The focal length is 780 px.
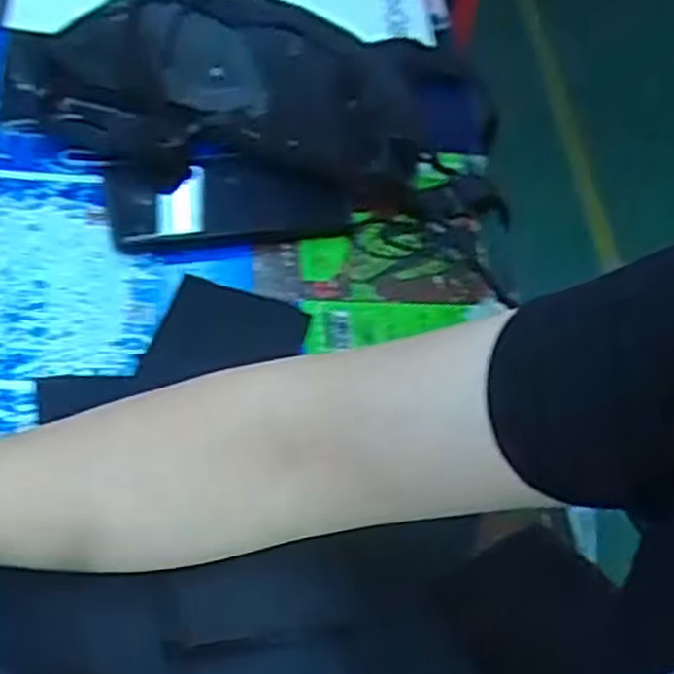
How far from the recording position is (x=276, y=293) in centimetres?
51.1

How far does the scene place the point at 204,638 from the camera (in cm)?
31.8

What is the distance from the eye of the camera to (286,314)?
1.651ft

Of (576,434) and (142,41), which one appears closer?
(576,434)

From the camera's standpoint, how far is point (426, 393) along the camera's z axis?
0.978 feet

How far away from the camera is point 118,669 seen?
0.989 feet

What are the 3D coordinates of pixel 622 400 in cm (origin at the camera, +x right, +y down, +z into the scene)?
(8.5, 2.2, 25.2)

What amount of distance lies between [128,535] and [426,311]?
266 mm

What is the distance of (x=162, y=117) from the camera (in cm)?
56.6

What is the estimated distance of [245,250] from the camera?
527 mm

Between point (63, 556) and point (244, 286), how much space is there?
232 millimetres

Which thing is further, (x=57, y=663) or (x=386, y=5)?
(x=386, y=5)

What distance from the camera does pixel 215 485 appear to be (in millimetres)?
326

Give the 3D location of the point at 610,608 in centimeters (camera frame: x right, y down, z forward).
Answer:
(13.6, 13.8, 39.1)

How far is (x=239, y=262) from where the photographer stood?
520mm

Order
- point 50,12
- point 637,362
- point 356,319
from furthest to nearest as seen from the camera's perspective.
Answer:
point 50,12, point 356,319, point 637,362

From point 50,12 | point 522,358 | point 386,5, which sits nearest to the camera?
point 522,358

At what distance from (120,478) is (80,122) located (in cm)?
31.8

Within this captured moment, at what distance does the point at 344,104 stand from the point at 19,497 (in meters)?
0.34

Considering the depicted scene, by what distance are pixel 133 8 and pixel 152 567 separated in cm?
41.9

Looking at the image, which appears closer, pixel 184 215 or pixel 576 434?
pixel 576 434

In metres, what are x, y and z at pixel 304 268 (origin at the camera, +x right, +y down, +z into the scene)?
(-0.024, -0.040, 0.529)

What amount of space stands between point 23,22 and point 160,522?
0.73 m
